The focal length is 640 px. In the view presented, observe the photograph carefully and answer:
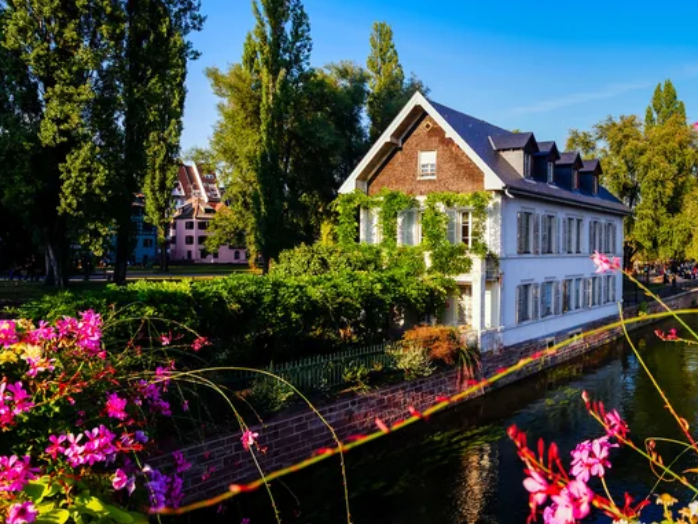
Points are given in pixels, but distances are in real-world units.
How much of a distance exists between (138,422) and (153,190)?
4334cm

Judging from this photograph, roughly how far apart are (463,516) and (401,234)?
50.2 feet

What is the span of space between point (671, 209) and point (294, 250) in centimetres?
3195

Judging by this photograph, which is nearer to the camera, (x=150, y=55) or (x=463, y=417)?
(x=463, y=417)

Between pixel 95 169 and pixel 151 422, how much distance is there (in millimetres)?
24545

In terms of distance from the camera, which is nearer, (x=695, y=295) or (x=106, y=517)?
(x=106, y=517)

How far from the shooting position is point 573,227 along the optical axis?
102ft

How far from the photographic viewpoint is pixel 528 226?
87.1 feet

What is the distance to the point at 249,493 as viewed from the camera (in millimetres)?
12782

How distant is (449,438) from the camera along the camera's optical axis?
56.5 ft

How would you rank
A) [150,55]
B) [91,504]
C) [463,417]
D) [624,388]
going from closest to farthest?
[91,504] < [463,417] < [624,388] < [150,55]

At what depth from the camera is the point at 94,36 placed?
2918 centimetres

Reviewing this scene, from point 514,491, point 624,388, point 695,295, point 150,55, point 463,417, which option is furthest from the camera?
point 695,295

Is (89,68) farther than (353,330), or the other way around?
(89,68)

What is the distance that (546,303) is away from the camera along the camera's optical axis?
28.9m

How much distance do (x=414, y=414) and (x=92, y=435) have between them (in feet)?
6.78

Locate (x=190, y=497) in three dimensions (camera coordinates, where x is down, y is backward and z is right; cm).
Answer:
(420, -1134, -284)

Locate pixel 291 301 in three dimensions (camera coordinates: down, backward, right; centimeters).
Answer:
(106, -1689, -151)

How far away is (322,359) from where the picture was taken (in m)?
16.3

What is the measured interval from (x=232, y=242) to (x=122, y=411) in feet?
163

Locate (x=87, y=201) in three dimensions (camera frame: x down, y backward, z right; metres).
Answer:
(-2.66, -27.64, -11.50)

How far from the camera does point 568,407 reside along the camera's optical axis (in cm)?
2051

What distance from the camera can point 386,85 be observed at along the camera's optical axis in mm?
43173
